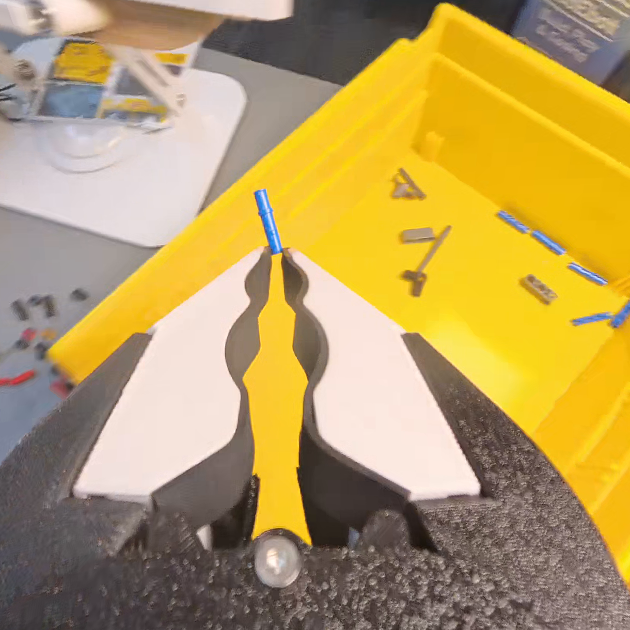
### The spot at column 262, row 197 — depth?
Maybe 145 mm.

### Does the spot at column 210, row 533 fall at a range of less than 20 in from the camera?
yes

